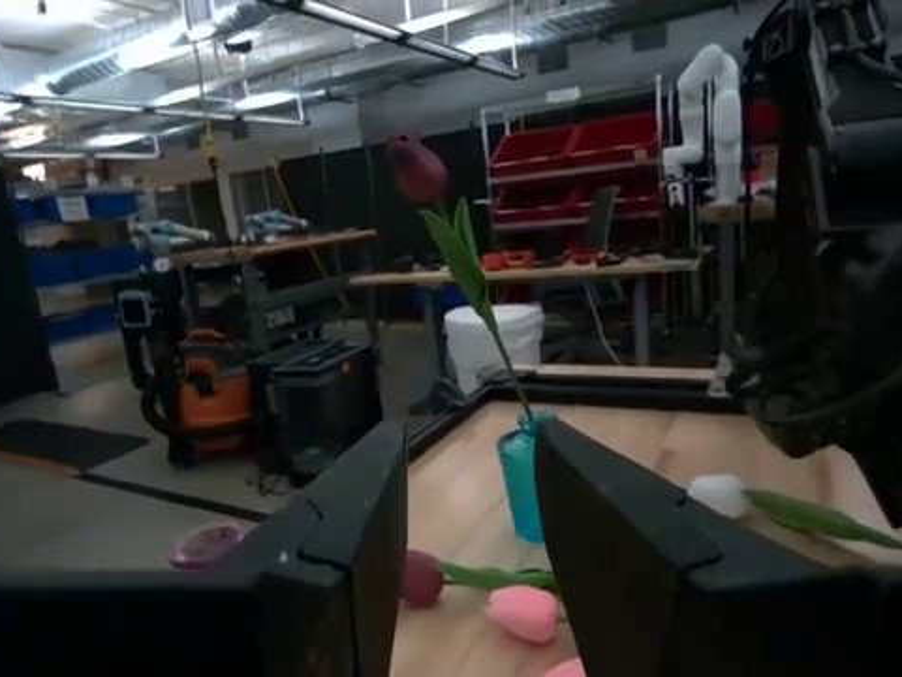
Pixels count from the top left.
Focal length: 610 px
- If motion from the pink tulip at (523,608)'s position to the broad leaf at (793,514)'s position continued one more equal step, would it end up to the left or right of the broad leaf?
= right
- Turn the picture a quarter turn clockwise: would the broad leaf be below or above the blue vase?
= below
